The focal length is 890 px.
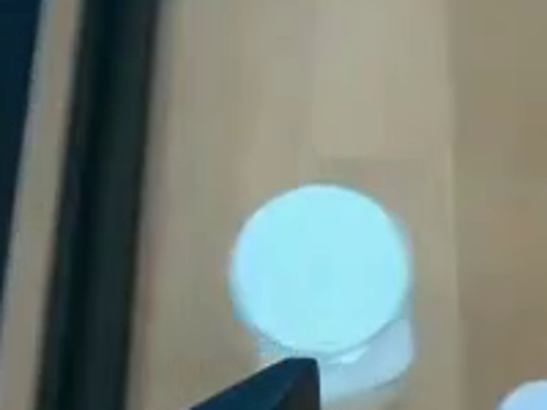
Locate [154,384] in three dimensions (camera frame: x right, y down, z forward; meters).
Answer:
(-0.034, 0.053, 0.274)

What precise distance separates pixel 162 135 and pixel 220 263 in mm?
48

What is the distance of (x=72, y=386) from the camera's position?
0.262m

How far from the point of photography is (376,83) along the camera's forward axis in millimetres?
308

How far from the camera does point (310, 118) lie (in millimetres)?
304

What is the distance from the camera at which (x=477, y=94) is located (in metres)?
0.304

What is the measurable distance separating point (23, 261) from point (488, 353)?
0.464 feet

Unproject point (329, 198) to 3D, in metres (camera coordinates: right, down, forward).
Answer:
(0.013, -0.001, 0.202)

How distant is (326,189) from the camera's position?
0.203m

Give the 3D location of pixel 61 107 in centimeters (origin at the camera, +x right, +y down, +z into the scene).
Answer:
(-6.2, -2.9, 29.4)

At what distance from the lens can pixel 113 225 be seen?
0.281 m

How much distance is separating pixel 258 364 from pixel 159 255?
0.047 meters

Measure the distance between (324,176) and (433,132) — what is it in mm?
40

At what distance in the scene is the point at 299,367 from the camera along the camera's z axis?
10.3 centimetres

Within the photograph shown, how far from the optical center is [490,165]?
0.294m

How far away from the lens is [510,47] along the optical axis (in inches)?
12.22
